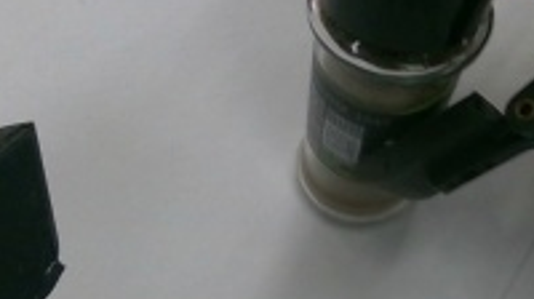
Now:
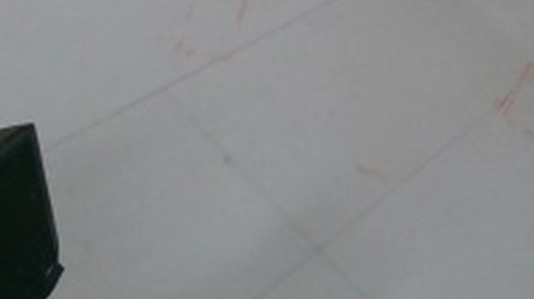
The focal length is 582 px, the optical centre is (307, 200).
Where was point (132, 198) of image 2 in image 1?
out of view
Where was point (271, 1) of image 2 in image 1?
out of view
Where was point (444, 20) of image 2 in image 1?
out of view
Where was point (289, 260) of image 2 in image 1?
out of view
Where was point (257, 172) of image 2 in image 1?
out of view
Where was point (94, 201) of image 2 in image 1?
out of view
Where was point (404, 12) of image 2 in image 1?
out of view
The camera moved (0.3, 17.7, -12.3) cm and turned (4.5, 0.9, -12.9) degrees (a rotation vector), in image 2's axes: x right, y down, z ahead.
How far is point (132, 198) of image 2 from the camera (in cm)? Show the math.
In image 1: out of view, so can't triangulate
Depth ≈ 20.6 cm
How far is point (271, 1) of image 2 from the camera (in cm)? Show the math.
In image 1: out of view, so can't triangulate
Depth ≈ 27.2 cm
